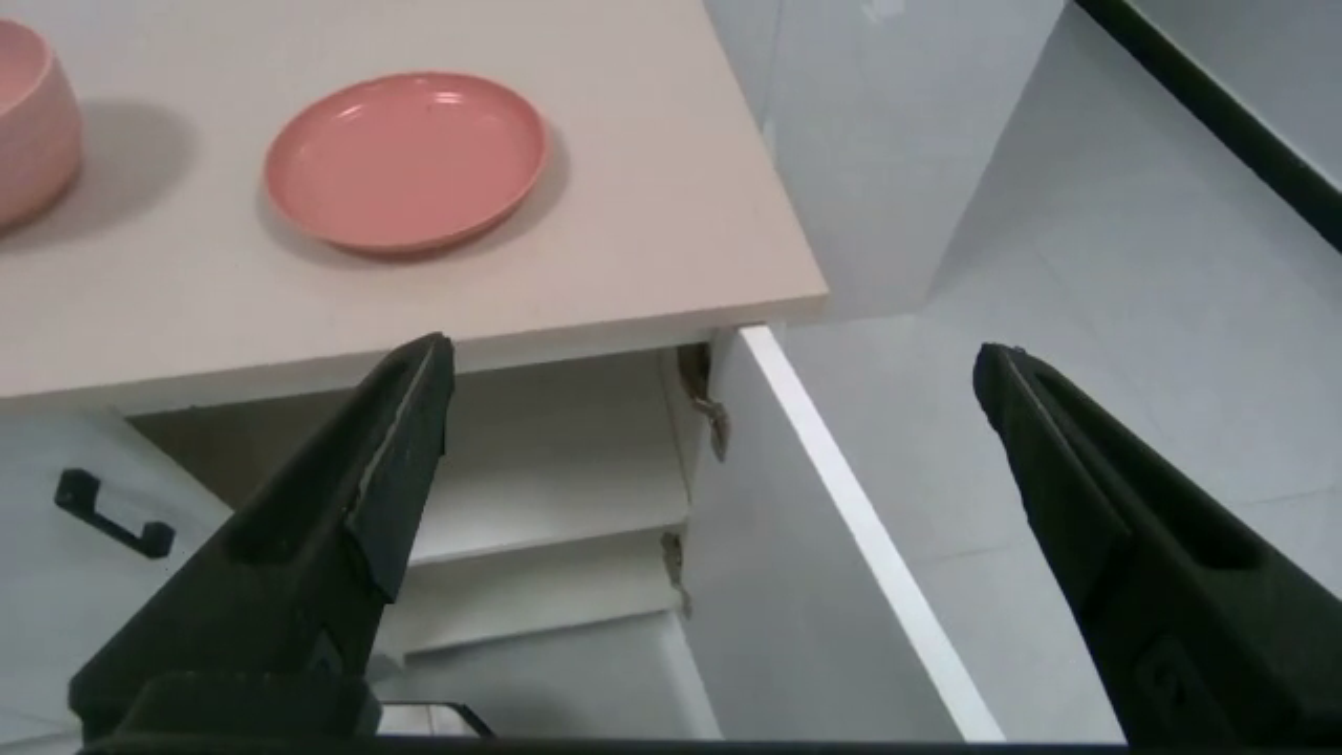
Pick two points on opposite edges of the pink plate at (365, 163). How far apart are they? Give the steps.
Actual size ≈ 17.1 cm
Edge pixels: (267, 163), (542, 163)
Size in pixels = 542 - 267 = 275 px
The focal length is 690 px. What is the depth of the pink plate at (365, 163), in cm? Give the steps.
Depth = focal length * actual size / size in pixels = 690 * 17.1 / 275 = 42.9 cm
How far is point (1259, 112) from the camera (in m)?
1.630
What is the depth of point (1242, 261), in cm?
152.0
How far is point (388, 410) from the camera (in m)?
0.095
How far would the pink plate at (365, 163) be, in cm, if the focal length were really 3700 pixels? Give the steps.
Depth = focal length * actual size / size in pixels = 3700 * 17.1 / 275 = 230.1 cm
